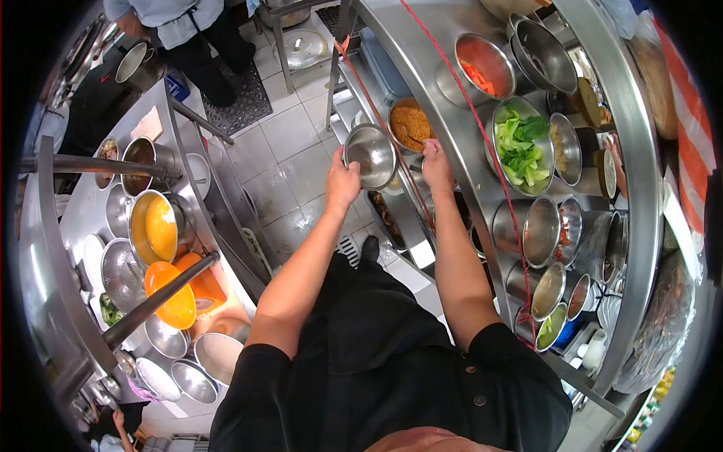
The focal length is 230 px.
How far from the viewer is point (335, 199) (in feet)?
1.437

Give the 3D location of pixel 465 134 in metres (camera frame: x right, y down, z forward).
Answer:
(0.162, -0.160, 0.347)

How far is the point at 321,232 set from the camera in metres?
0.418

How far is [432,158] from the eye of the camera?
47.0 cm

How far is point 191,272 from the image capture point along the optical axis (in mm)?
374

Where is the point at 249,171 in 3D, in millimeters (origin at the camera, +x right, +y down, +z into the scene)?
(-790, -375, 1329)

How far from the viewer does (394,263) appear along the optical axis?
5.378ft

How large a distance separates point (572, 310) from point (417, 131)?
2.231 ft

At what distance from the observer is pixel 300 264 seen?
388 mm

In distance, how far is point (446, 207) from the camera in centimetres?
46.4

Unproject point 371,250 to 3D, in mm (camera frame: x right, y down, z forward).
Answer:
(5, 145, 1548)

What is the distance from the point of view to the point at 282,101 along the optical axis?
4.282 ft

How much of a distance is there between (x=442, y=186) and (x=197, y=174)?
3.019ft

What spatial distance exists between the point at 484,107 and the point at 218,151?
1.227 meters

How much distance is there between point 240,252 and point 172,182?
403mm

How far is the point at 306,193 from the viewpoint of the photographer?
1.431 m
